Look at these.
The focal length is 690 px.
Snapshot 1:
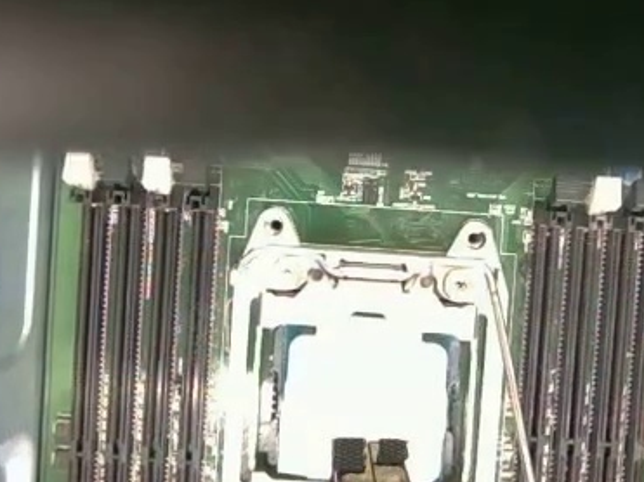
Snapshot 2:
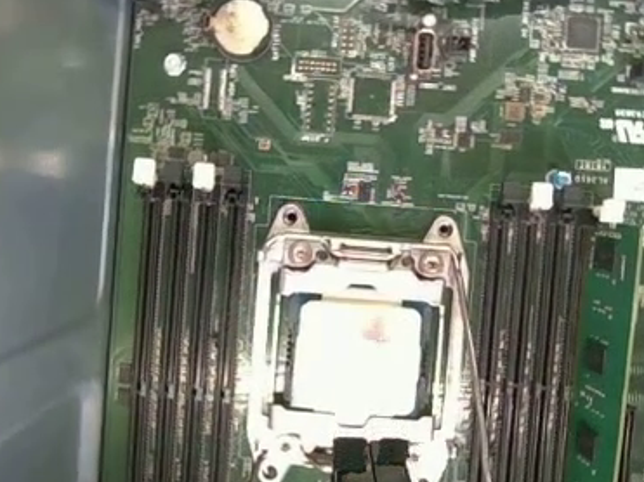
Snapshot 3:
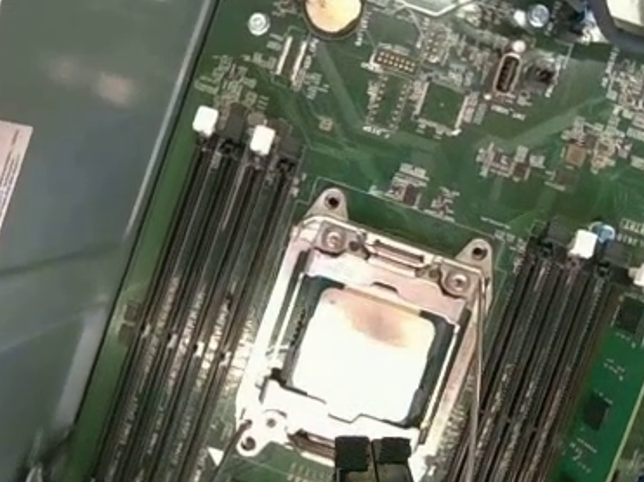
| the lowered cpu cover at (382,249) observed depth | 0.243 metres |
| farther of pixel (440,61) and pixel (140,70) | pixel (440,61) |
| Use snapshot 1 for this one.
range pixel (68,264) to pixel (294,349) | 0.067 metres |
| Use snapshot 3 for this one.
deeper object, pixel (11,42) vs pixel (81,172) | pixel (81,172) |
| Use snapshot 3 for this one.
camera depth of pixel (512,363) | 0.249 metres |
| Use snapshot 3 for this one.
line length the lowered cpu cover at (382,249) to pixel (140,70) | 0.101 metres |
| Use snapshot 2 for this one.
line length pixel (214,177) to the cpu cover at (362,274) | 0.061 metres |
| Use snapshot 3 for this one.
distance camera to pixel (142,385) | 0.255 metres |
